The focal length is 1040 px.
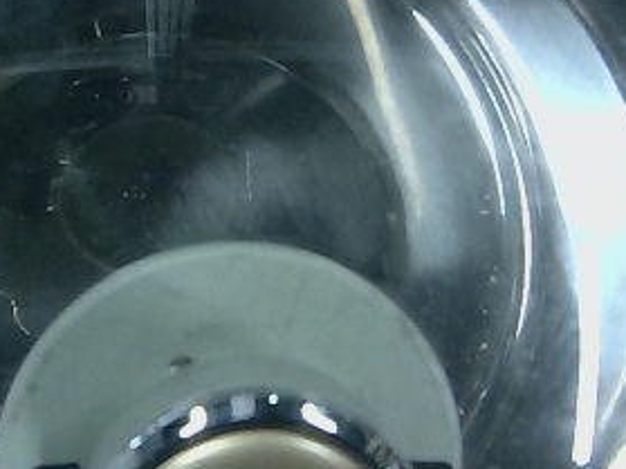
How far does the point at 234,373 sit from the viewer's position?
0.146m

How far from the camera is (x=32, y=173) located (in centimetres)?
26.1

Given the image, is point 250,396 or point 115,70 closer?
point 250,396

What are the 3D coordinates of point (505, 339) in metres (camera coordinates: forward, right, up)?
(0.267, 0.047, -0.025)

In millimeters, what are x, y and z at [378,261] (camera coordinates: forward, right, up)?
(282, 17, -7)

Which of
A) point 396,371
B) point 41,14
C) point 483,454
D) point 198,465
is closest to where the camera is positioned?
point 198,465

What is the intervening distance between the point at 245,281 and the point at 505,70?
4.12 inches

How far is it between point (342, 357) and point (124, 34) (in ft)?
0.391

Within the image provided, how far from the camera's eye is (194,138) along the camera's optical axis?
26.6 cm

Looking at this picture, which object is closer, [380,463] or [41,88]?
[380,463]

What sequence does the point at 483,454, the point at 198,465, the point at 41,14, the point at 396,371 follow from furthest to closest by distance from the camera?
the point at 483,454
the point at 41,14
the point at 396,371
the point at 198,465

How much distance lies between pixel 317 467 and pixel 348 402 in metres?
0.014

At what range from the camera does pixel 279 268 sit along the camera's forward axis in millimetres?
164

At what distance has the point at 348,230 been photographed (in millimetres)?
280

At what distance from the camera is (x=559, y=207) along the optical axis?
0.249 m

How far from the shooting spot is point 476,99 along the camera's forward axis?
0.250 metres

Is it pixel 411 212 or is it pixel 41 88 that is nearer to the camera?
pixel 41 88

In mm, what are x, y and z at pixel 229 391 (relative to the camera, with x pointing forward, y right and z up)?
(140, -11, -21)

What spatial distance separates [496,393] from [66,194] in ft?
0.388

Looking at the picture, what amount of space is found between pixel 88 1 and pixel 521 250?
12.0 centimetres

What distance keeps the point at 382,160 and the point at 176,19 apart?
0.210ft

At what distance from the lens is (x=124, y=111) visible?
0.850 feet

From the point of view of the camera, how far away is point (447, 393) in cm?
17.1
